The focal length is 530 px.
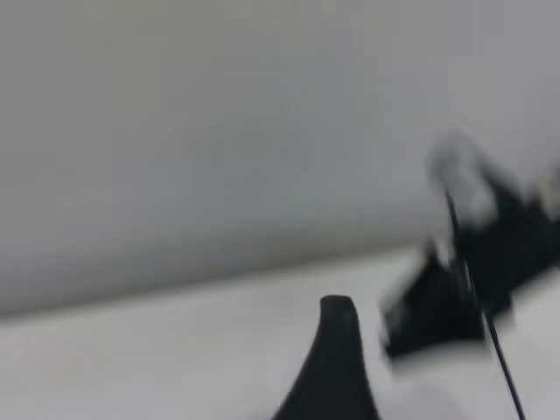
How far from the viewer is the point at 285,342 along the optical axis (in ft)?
2.106

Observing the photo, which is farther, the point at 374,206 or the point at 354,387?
the point at 374,206

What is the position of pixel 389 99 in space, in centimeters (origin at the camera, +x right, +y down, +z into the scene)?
(12.5, -14.1, 64.6)

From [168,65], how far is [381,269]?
42.6cm

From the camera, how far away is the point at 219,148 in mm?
610

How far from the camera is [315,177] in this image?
700 mm

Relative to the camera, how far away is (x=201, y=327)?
2.069 ft

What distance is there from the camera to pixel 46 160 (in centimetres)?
54.6

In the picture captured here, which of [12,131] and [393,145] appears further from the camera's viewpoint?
[393,145]

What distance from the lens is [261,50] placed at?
535 millimetres

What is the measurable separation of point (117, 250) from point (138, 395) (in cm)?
19.2

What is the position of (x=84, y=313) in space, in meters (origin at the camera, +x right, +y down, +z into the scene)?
(-0.228, 0.110, 0.611)

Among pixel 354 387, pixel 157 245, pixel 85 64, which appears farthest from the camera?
pixel 157 245

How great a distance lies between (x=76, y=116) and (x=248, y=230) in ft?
0.933

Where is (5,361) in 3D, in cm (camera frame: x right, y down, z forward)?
(-28.3, 14.7, 54.7)

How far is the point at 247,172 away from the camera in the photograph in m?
0.652

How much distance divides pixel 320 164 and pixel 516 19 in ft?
0.918

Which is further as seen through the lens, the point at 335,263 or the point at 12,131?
the point at 335,263

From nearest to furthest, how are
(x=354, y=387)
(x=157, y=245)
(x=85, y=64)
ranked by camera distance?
1. (x=354, y=387)
2. (x=85, y=64)
3. (x=157, y=245)

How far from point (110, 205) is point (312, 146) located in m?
0.248

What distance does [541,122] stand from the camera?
0.781m

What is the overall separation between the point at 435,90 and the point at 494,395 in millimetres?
377

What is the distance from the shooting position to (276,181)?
26.82 inches
